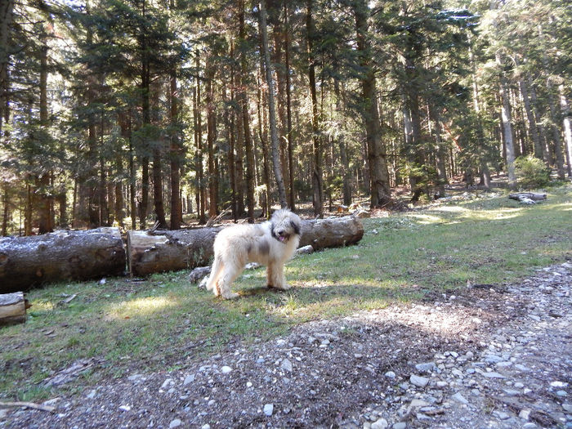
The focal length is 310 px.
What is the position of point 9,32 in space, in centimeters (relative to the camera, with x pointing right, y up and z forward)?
(-998, 658, 1111)

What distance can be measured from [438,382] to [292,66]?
59.6 feet

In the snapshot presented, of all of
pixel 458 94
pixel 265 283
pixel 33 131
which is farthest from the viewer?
pixel 458 94

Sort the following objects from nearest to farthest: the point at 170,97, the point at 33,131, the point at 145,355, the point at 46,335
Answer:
the point at 145,355
the point at 46,335
the point at 33,131
the point at 170,97

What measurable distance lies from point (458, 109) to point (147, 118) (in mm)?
19362

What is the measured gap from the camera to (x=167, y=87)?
17.9 m

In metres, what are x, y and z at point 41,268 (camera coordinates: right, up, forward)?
(-5.67, -1.25, 7.13)

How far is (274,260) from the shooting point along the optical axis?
5590 millimetres

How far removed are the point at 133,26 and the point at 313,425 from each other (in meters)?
16.2

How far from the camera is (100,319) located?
16.5ft

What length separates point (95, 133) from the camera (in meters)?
20.3

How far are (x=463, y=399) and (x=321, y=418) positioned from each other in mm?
1257

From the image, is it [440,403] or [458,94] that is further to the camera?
[458,94]

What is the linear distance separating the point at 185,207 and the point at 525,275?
2051 inches

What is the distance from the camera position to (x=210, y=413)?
98.5 inches

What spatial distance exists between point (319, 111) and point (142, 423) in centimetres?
1614

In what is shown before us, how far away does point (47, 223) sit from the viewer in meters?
16.5

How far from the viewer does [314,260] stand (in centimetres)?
862

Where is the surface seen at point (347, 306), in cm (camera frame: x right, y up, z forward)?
(93, -140, 466)

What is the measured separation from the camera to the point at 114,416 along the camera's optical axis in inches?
99.6

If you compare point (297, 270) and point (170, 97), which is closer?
point (297, 270)

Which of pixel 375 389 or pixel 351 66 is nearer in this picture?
pixel 375 389

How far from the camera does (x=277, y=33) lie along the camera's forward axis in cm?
1703
